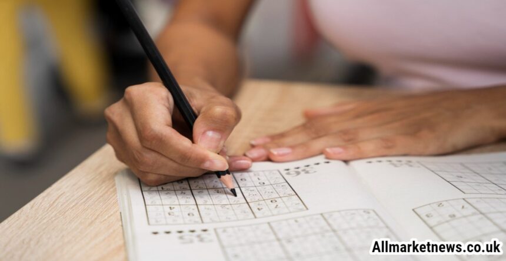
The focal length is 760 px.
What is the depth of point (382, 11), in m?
0.586
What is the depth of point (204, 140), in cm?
42.8
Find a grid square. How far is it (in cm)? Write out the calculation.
Pixel: (219, 200)
Endpoints: (145, 203), (296, 194)
Size in pixels = sqrt((296 - 145)**2 + (203 - 194)**2) = 151 px
Real size ~ 8.5 cm
Distance = focal length * real size / size in pixels = 760 * 8.5 / 151 = 42.8 cm
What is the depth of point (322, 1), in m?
0.604
